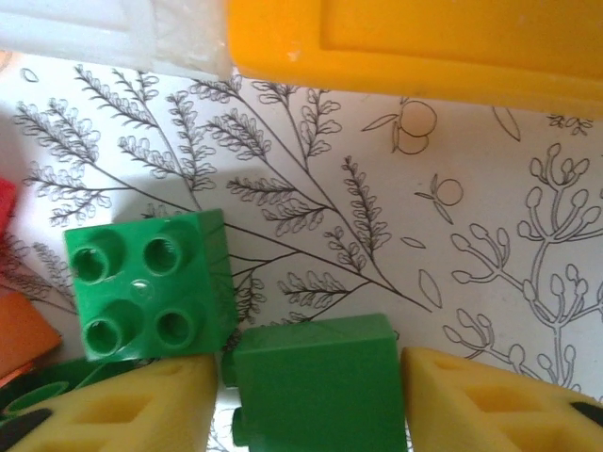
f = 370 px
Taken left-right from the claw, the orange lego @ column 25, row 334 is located three inches to the left.
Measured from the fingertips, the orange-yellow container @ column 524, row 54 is three inches away.
